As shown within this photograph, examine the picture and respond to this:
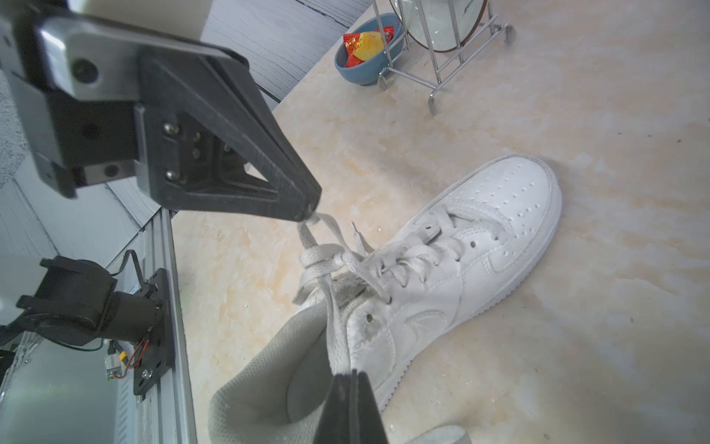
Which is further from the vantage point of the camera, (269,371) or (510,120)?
(510,120)

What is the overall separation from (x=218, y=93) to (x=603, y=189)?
10.59 inches

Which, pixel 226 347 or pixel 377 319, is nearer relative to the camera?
pixel 377 319

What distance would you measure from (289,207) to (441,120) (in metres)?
0.263

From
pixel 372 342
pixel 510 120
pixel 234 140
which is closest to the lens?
pixel 234 140

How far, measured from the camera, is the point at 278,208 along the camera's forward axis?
0.118 metres

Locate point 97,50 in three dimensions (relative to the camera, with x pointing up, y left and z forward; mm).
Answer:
(57, 83, 82)

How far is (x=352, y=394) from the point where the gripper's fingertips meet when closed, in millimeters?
20

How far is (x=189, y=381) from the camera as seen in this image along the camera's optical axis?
0.323m

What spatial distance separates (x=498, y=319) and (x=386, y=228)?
0.431ft

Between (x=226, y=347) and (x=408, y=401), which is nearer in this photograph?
(x=408, y=401)

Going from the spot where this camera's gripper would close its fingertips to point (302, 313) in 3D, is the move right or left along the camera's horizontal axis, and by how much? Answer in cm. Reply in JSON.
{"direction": "left", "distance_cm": 3.3}

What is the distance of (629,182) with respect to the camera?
188mm

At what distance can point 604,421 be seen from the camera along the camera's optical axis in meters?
0.145

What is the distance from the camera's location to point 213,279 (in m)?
0.387

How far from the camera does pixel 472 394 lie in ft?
0.588

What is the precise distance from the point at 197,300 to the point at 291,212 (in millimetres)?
353

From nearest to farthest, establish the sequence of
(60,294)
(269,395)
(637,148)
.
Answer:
(269,395), (637,148), (60,294)

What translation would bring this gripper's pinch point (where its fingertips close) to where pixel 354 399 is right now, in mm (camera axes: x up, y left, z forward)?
(5, -1, -20)

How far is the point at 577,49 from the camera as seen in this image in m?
0.255

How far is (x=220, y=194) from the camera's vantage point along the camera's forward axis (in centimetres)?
12.1

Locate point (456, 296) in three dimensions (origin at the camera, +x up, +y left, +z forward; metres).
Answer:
(-0.035, -0.066, 0.155)

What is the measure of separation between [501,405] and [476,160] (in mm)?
203

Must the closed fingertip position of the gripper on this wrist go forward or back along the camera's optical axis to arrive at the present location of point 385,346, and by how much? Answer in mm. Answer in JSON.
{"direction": "forward", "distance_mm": 43}

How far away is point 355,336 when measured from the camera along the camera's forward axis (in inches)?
5.13

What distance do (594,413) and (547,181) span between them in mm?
135

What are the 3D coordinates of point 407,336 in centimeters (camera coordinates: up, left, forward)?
(-5.4, -3.4, 14.6)
